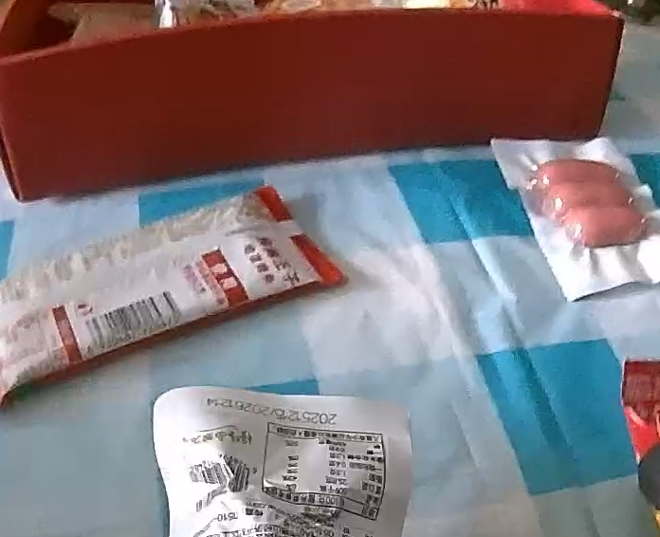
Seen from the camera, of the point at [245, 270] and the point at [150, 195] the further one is the point at [150, 195].
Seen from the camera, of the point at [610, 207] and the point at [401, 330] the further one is the point at [610, 207].
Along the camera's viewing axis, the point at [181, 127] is 28 centimetres out.
